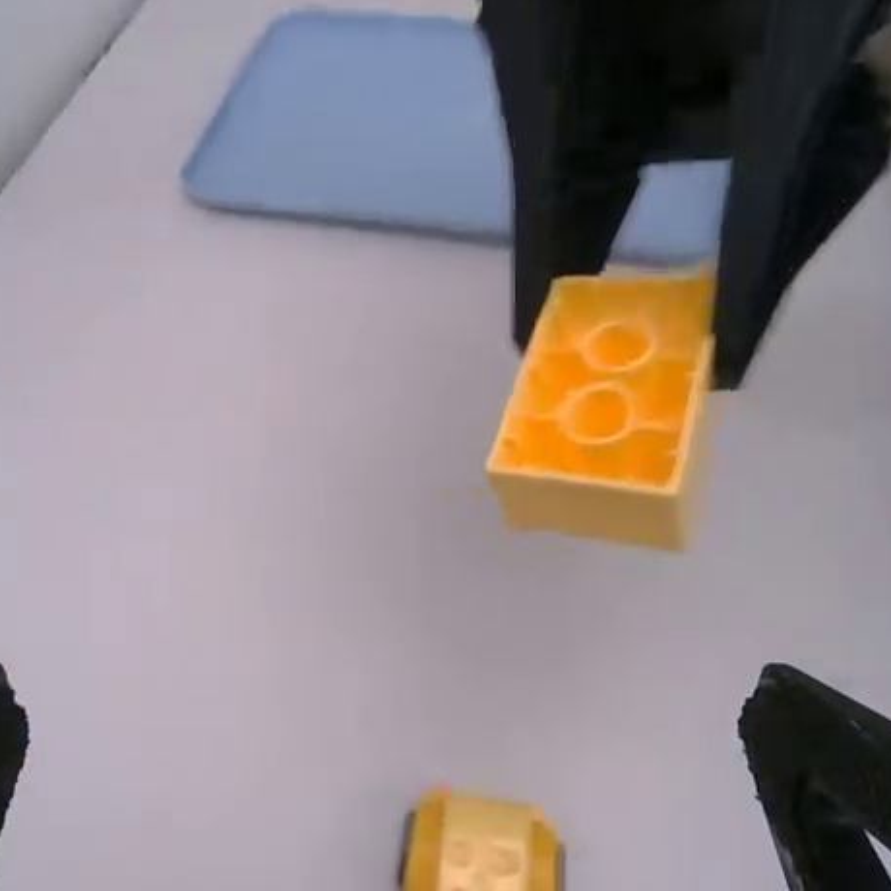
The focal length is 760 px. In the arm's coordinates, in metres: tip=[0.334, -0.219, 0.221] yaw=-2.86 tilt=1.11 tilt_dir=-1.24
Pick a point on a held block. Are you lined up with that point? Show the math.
Held block: at (601, 413)
Spot straight below the gripper: below the image
Gap right in the image ≈ 0.039 m
Gap up in the image ≈ 0.053 m
Image right, in the arm's axes = (cos(yaw), sin(yaw)) = (cos(-2.86), sin(-2.86)) = (-0.961, -0.278)
Image up, in the arm's axes = (-sin(yaw), cos(yaw)) = (0.278, -0.961)
Move = gap right × image right + gap up × image up = 0.039 × (-0.961, -0.278) + 0.053 × (0.278, -0.961) = (-0.023, -0.062) m
Target = tip + move = (0.334, -0.219) + (-0.023, -0.062) = (0.311, -0.281) m
Length of the move = √((-0.023)² + (-0.062)²) = 0.066 m
Lined up (within 0.02 m)? 0.066 ≥ 0.02, so no
